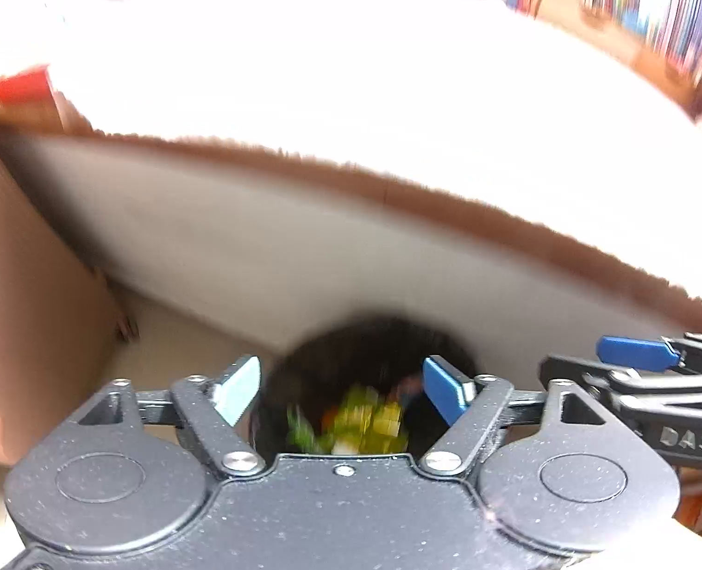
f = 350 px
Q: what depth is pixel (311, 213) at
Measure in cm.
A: About 31.8 centimetres from the camera.
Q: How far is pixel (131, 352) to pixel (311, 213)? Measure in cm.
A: Straight line: 72.7 centimetres.
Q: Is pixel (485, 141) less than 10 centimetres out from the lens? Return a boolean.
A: False
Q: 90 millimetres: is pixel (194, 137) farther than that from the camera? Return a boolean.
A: True
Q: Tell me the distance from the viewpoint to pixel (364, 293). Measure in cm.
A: About 41.3 centimetres from the camera.
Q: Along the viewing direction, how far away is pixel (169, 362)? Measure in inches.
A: The depth is 29.9 inches.
